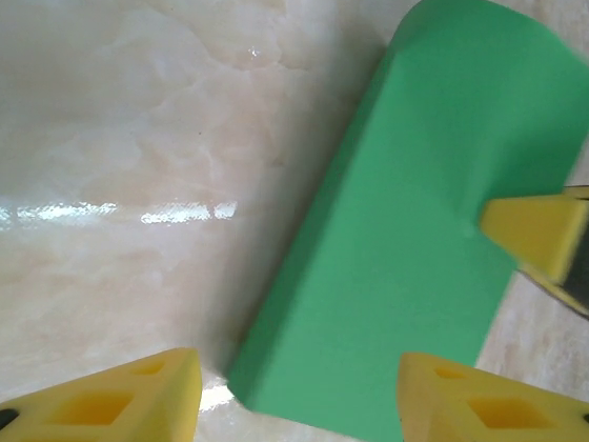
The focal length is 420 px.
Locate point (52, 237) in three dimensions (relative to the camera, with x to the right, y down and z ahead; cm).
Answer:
(-7.7, 0.5, 13.2)

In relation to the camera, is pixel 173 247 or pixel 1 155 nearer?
pixel 1 155

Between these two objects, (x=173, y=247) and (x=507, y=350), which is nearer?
(x=173, y=247)

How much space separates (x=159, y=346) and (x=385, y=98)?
132 millimetres

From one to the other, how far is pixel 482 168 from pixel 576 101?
5.1cm

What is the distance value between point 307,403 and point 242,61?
0.142m

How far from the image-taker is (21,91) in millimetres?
123

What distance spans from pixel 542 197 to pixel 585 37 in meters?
0.386

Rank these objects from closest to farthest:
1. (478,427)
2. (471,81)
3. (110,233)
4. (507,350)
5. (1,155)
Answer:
(478,427)
(1,155)
(110,233)
(471,81)
(507,350)

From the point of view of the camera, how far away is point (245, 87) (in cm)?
17.2

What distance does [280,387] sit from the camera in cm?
16.2

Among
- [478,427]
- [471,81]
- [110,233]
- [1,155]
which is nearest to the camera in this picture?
[478,427]

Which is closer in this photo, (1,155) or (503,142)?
(1,155)

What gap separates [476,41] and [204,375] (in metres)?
0.175

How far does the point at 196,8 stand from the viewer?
6.10 inches

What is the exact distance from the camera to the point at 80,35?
13.2 cm

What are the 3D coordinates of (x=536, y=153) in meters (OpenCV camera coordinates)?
(0.104, -0.029, 0.175)

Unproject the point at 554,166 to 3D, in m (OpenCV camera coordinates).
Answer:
(0.113, -0.023, 0.177)

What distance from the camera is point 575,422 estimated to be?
6.2 centimetres

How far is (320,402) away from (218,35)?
0.153m

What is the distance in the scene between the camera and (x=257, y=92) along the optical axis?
6.90 inches

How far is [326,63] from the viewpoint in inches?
7.83

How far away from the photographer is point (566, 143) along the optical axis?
0.176 meters
